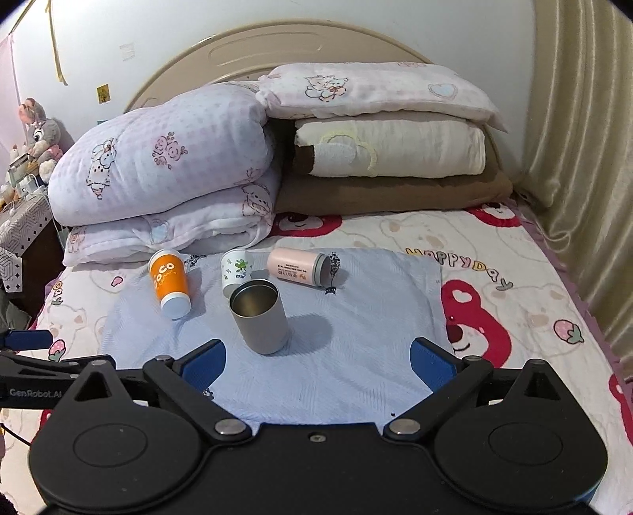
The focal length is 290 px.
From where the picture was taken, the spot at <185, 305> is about 52 centimetres away.
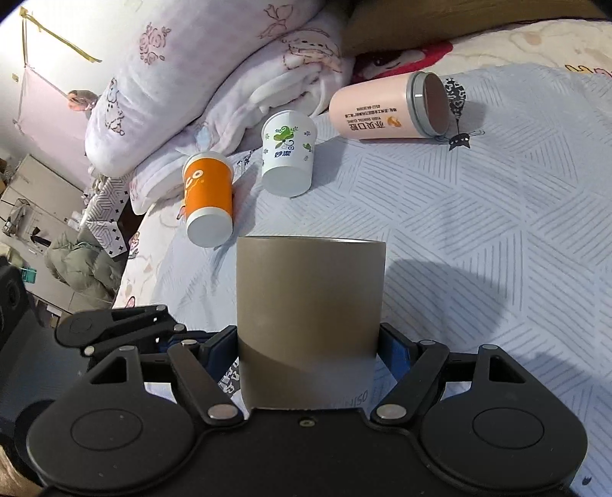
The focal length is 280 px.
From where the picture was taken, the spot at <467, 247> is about 17 centimetres away.
